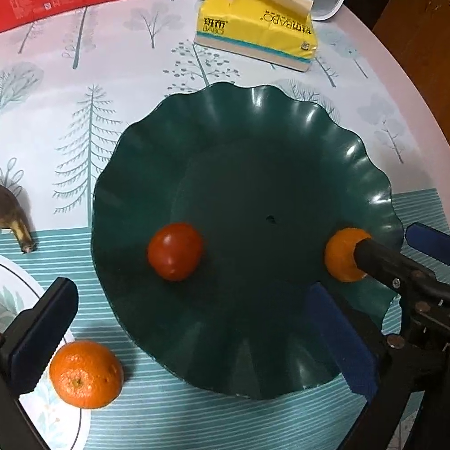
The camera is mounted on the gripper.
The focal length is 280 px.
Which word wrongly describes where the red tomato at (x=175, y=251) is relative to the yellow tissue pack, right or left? right
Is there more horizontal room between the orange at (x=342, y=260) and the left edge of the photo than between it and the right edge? yes
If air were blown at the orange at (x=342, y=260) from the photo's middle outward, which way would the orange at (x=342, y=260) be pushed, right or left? right
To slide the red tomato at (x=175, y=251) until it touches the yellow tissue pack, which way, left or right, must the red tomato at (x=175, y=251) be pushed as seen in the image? right
